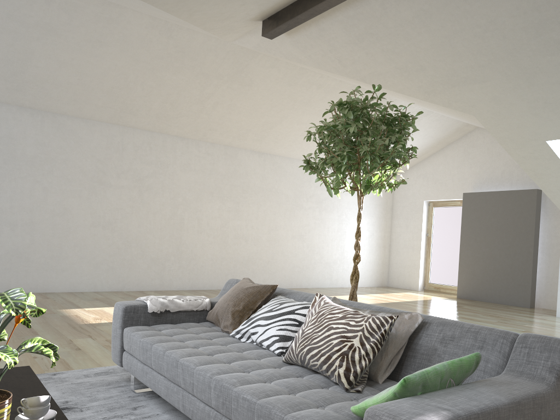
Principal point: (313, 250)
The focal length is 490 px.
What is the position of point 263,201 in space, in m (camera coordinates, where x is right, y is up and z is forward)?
(-1.01, 0.99, 9.90)

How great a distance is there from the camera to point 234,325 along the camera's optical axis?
296 cm

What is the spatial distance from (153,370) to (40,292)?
585cm

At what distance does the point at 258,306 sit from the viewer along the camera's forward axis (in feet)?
9.89

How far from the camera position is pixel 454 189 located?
1088 cm

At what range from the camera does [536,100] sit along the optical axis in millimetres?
5633

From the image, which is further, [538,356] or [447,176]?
[447,176]

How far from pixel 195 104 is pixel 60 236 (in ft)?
9.77

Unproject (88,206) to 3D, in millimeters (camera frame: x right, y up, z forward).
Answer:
(-3632, 707, 7825)

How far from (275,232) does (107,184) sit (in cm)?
344

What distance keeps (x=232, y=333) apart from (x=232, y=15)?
155 inches

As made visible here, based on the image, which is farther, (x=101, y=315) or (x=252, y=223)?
(x=252, y=223)

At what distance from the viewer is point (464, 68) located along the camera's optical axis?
18.1ft

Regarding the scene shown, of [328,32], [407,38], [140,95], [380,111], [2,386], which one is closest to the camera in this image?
[2,386]

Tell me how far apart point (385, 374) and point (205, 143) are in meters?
7.76

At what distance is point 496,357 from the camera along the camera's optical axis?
190cm

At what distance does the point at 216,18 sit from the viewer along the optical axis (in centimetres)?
530

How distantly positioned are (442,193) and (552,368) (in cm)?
979

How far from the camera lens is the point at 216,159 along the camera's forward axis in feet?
30.2

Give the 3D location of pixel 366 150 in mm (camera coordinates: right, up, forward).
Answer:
(310, 586, 2838)

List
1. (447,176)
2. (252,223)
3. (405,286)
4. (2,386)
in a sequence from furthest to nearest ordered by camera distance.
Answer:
(405,286)
(447,176)
(252,223)
(2,386)

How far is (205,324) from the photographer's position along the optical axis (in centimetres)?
326

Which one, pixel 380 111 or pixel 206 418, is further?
pixel 380 111
